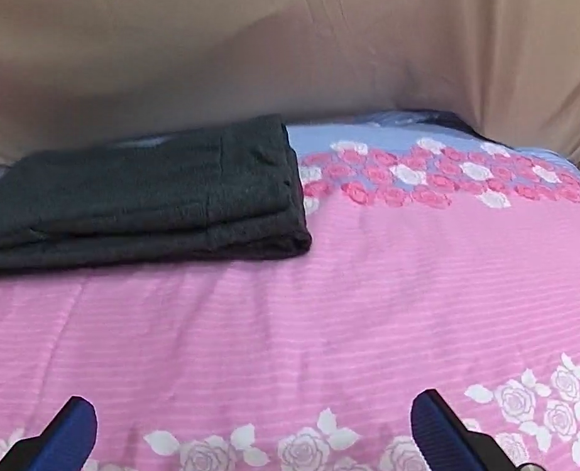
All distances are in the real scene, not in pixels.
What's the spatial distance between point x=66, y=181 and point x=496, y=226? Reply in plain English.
It's about 36.1 cm.
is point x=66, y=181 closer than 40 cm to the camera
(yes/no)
yes
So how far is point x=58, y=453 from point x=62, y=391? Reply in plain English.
They're about 9.5 cm apart.
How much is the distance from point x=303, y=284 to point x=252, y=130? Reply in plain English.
Close to 14.5 cm.
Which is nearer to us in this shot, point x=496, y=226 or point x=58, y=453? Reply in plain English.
Going with point x=58, y=453.
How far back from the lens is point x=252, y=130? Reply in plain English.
30.7 cm.
